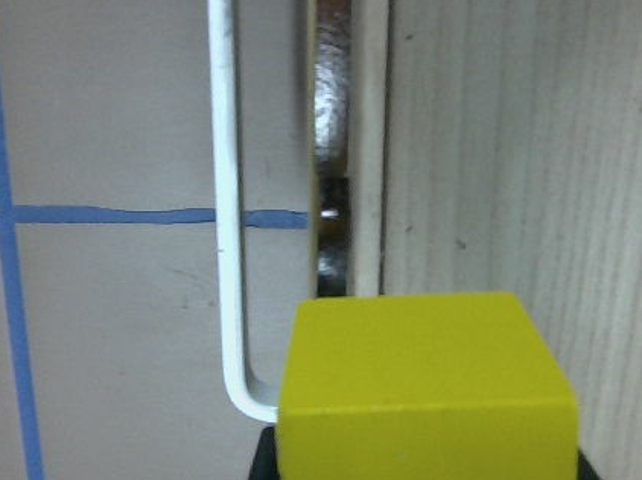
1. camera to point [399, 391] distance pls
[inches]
4.8 in.
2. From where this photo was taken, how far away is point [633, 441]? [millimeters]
294 mm.
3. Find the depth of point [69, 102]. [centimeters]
37.4 cm.
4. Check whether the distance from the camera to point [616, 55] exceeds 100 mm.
Yes.
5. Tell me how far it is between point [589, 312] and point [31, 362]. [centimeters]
31.7 cm.
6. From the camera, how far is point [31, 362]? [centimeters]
42.5 cm.
